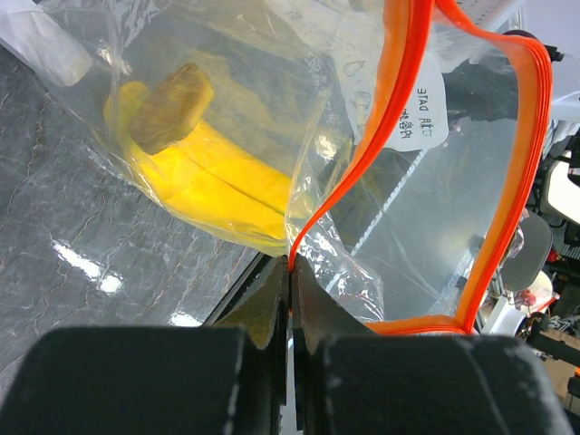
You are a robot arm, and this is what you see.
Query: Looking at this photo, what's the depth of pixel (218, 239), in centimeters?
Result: Pixel (218, 239) lies at roughly 36.2 centimeters from the camera.
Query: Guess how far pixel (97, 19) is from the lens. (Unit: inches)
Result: Measured from the camera, pixel (97, 19) is 9.7 inches away.
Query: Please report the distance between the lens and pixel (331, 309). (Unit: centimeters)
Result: Seen from the camera, pixel (331, 309) lies at a depth of 9.2 centimeters.
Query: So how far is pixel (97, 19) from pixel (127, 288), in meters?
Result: Straight-line distance, pixel (97, 19) to pixel (127, 288): 0.213 meters.
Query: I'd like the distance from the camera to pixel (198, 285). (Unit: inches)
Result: In camera coordinates, pixel (198, 285) has a depth of 14.2 inches.
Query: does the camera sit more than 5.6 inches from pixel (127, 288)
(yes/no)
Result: yes
